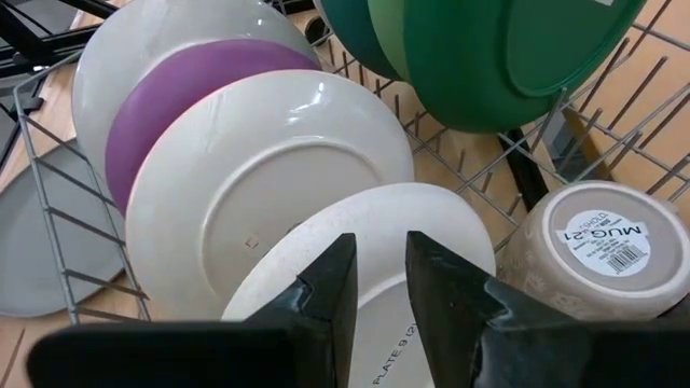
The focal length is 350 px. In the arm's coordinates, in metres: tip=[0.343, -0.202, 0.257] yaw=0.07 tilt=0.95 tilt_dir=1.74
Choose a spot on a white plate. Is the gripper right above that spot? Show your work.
White plate: pixel (367, 243)
Spot straight below the gripper: (383, 320)
Gap right in the picture ≈ -0.005 m
Gap up in the picture ≈ 0.028 m
Picture right, in the arm's axes = (cos(yaw), sin(yaw)) = (cos(0.07), sin(0.07)) = (0.998, 0.070)
Picture up, in the arm's axes = (-sin(yaw), cos(yaw)) = (-0.070, 0.998)
Move = gap right · picture right + gap up · picture up = -0.005 · (0.998, 0.070) + 0.028 · (-0.070, 0.998) = (-0.007, 0.028) m
Goal = tip + move = (0.343, -0.202) + (-0.007, 0.028) = (0.336, -0.174) m
Distance to move = √((-0.007)² + 0.028²) = 0.029 m
Lined up (within 0.02 m)? 0.029 ≥ 0.02, so no
